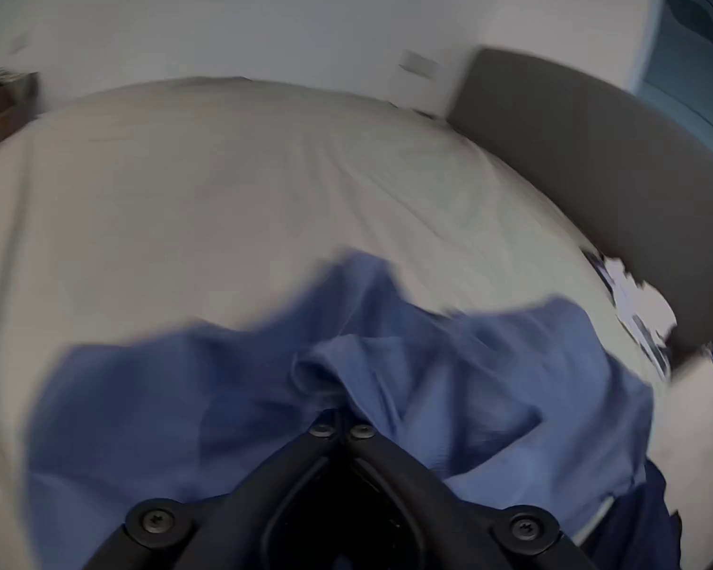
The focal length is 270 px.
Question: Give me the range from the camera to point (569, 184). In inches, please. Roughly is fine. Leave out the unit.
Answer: 26

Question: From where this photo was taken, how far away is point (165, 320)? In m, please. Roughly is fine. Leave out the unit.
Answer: 0.14

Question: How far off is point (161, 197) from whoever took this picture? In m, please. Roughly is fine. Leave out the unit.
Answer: 0.21

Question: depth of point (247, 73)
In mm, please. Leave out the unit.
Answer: 898

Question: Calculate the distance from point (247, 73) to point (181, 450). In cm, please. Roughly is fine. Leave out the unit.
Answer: 136

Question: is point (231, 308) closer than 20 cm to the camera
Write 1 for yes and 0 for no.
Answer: 1

